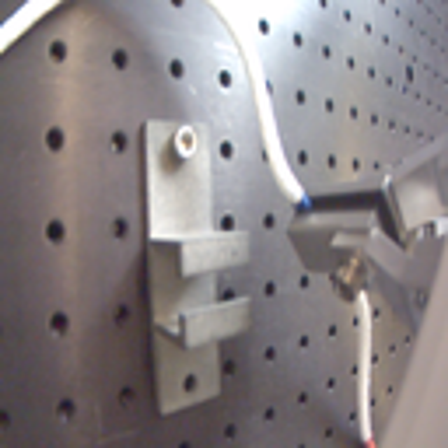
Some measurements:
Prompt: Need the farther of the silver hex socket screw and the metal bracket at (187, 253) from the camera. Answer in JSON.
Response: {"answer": "silver hex socket screw"}

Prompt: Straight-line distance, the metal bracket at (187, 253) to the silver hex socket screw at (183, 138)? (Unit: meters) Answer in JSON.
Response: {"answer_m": 0.042}

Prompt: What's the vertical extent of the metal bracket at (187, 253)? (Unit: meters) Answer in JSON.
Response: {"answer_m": 0.029}

